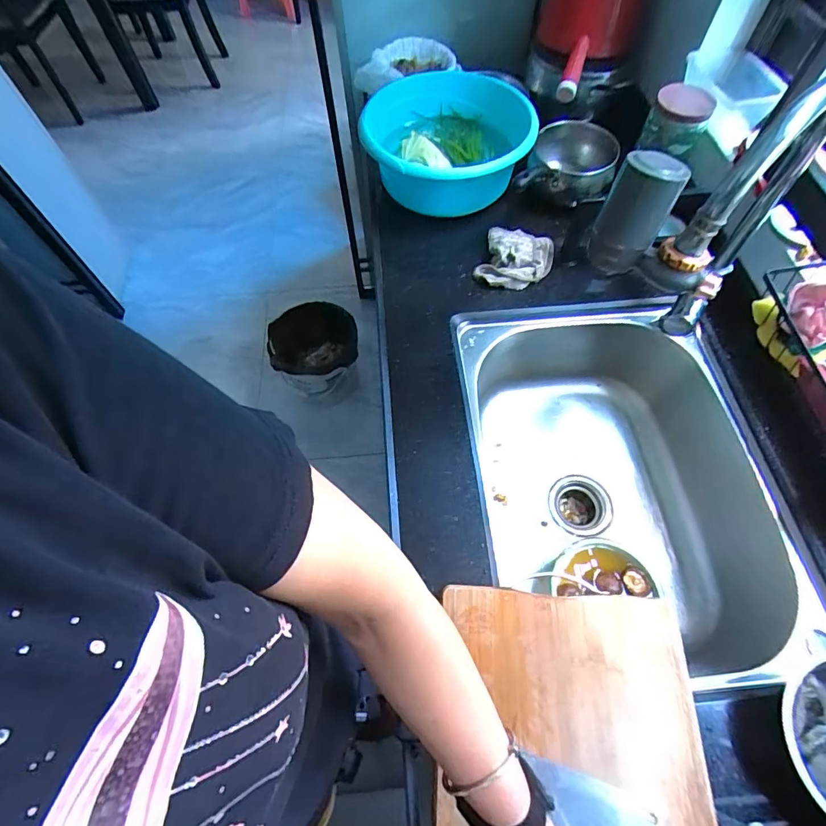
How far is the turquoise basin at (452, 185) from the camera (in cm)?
89.2
